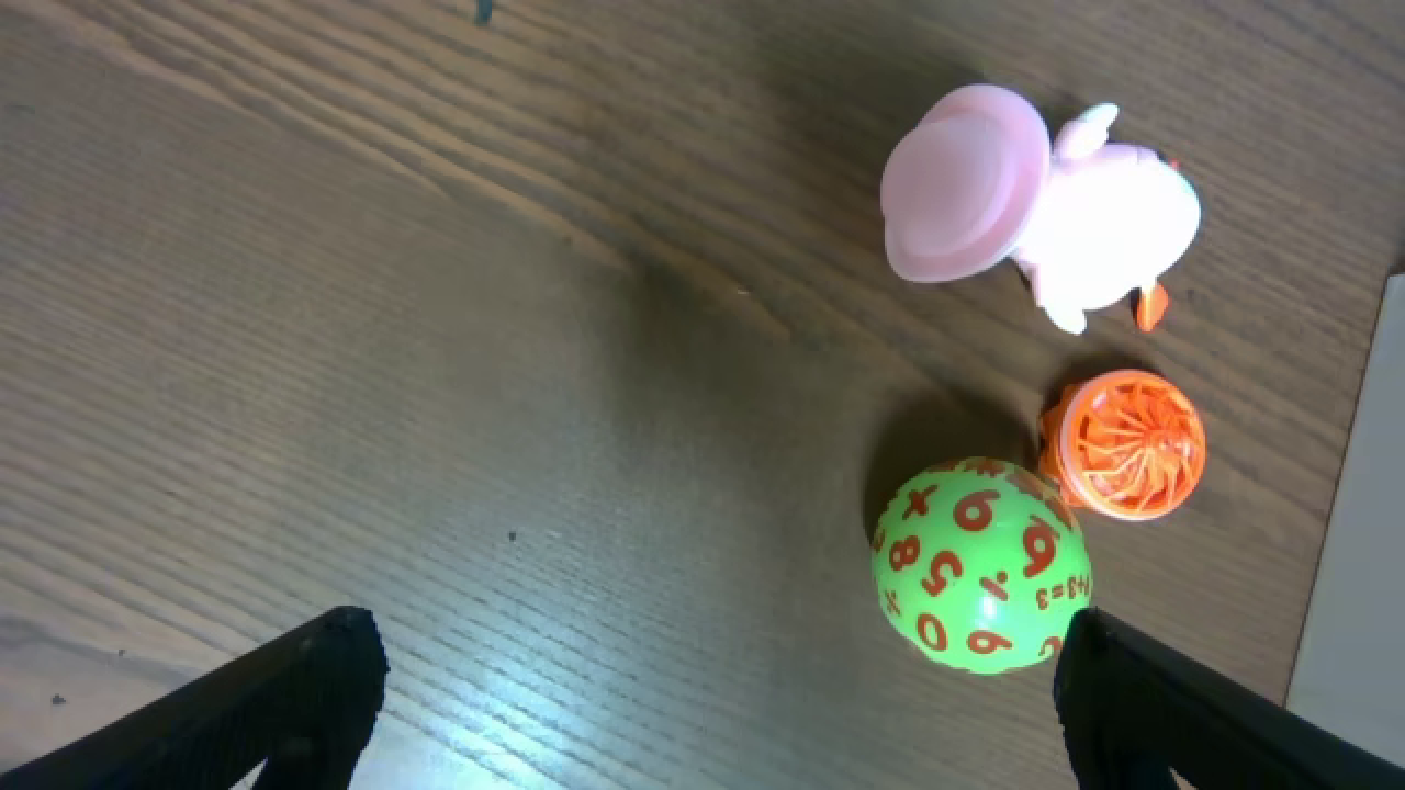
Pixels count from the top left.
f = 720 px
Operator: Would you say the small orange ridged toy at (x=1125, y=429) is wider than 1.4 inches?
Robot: Yes.
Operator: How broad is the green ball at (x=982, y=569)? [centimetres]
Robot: Close to 6 centimetres.
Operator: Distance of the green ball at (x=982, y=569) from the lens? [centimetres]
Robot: Its depth is about 20 centimetres.
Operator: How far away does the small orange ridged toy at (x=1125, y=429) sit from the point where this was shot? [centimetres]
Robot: 24 centimetres from the camera.
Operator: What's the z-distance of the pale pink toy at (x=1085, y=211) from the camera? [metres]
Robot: The pale pink toy at (x=1085, y=211) sits about 0.24 metres away.
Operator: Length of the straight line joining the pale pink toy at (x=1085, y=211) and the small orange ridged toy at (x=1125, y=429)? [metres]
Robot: It's about 0.08 metres.
